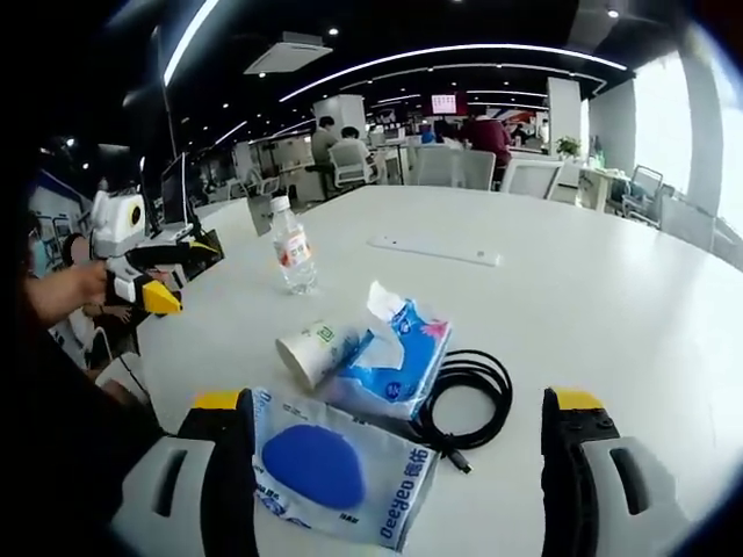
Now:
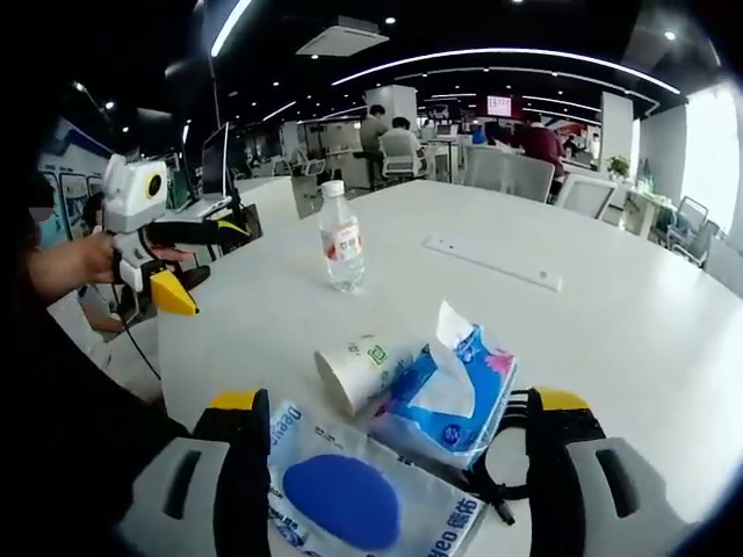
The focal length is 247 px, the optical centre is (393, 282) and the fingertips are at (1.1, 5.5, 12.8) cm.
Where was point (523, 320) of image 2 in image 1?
[461, 295]
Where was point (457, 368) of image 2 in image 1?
[391, 334]
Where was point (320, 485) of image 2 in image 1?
[294, 456]
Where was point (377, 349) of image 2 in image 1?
[325, 329]
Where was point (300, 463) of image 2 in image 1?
[274, 438]
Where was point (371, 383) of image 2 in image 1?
[323, 359]
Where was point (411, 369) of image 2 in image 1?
[357, 345]
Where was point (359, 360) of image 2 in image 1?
[310, 340]
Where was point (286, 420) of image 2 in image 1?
[259, 404]
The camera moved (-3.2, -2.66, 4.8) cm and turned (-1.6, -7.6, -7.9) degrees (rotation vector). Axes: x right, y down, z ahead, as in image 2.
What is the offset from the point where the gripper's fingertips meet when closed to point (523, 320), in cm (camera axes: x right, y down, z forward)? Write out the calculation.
Match in image 1: (461, 295)
Lens distortion: too large to triangulate
Depth by eye ≈ 32.2 cm
Right of the camera ≈ 18.9 cm
Down from the camera ≈ 5.6 cm
Offset = (right, down, depth) − fingertips = (18.9, 5.6, 32.2) − (1.1, 5.5, 12.8) = (17.8, 0.1, 19.4) cm
Between the fingers? no
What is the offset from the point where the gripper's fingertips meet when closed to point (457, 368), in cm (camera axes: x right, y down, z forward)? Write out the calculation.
Match in image 1: (391, 334)
Lens distortion: too large to triangulate
Depth by eye ≈ 18.5 cm
Right of the camera ≈ 5.2 cm
Down from the camera ≈ 6.9 cm
Offset = (right, down, depth) − fingertips = (5.2, 6.9, 18.5) − (1.1, 5.5, 12.8) = (4.1, 1.4, 5.7) cm
Between the fingers? no
